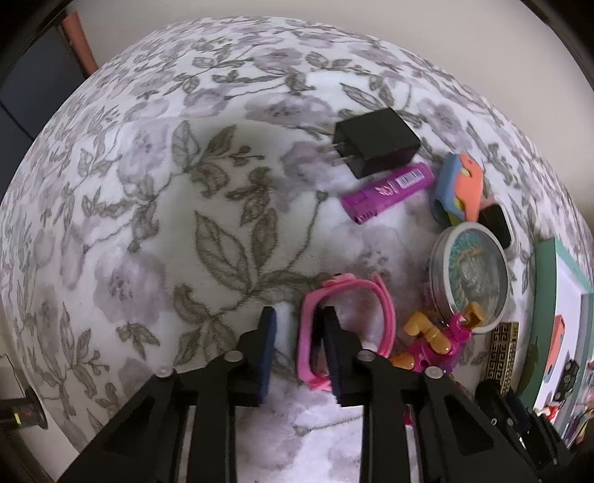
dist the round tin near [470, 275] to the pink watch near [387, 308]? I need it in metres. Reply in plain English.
Approximately 0.057 meters.
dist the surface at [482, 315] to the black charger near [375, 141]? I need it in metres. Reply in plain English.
Approximately 0.122 meters.
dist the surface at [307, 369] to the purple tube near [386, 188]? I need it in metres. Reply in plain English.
Approximately 0.121 meters.
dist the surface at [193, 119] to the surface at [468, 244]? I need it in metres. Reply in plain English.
Approximately 0.227 meters.
